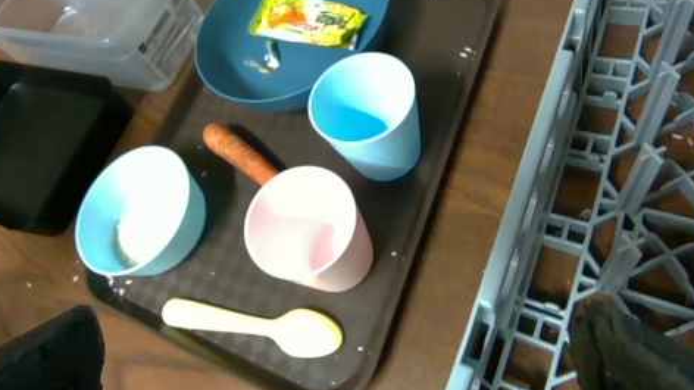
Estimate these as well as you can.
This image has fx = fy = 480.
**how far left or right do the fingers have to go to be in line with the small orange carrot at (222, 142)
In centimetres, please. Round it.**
The side offset from the fingertips to the small orange carrot at (222, 142) works out to 10 centimetres left.

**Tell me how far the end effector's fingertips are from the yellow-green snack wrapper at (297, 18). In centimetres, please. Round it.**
Measured from the fingertips, the yellow-green snack wrapper at (297, 18) is 42 centimetres away.

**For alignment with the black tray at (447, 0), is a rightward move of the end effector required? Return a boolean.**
True

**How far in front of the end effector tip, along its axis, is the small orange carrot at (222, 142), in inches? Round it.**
The remaining forward travel before the fingers are even with the small orange carrot at (222, 142) is 13 inches.

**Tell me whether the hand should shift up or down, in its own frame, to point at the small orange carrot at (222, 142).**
In the gripper's own frame, pointing straight at the small orange carrot at (222, 142) requires the gripper to move down.

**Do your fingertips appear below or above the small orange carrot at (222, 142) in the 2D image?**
The fingertips appear below the small orange carrot at (222, 142) in the 2D image.

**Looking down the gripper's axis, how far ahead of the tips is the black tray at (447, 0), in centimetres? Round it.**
The axial distance from the jaws to the black tray at (447, 0) is 41 centimetres.

